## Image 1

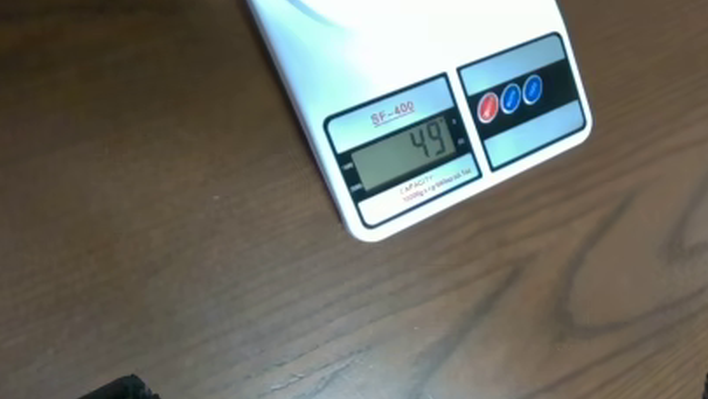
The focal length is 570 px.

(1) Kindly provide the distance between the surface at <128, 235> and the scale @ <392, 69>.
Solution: 13.8 centimetres
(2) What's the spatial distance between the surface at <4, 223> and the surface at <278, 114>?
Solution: 12.0 centimetres
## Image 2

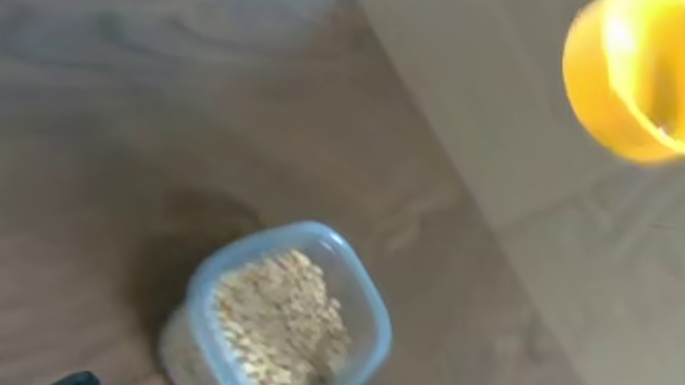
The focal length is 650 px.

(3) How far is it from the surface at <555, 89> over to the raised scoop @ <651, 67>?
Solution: 60.5 centimetres
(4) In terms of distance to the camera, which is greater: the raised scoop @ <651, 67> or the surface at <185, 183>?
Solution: the surface at <185, 183>
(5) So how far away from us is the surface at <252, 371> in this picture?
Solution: 38.5 centimetres
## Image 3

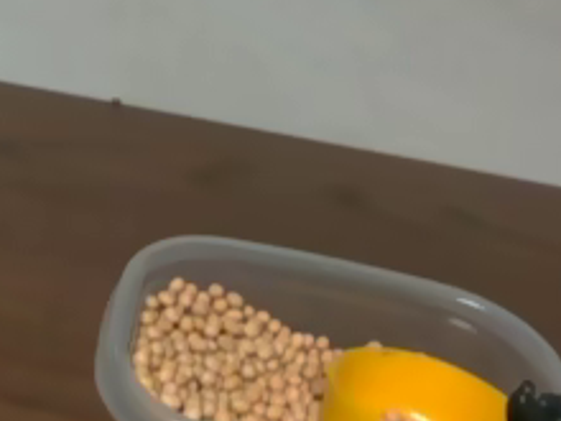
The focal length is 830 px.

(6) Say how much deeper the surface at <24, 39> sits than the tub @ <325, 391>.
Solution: 27.4 centimetres
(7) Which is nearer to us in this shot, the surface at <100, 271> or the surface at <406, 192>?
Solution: the surface at <100, 271>
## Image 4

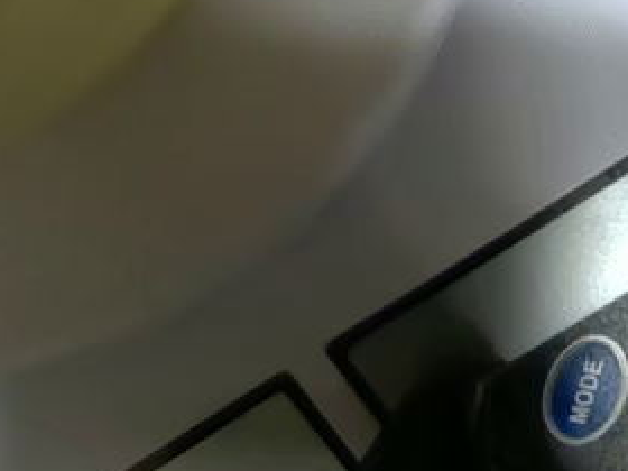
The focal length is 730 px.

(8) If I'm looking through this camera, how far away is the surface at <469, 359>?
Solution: 9.3 centimetres
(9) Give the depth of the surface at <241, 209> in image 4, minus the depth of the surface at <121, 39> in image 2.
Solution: -46.3 centimetres
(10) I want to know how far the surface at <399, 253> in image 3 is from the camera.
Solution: 51.7 centimetres
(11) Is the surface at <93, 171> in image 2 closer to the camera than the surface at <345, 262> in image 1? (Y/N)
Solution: N
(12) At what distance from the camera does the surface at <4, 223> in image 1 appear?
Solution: 24.8 centimetres
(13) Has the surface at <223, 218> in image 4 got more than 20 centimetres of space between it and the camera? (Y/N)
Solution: N
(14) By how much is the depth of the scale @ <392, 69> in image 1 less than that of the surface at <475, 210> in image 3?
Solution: 32.5 centimetres
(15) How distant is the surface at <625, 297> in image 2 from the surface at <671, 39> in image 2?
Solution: 67.6 centimetres
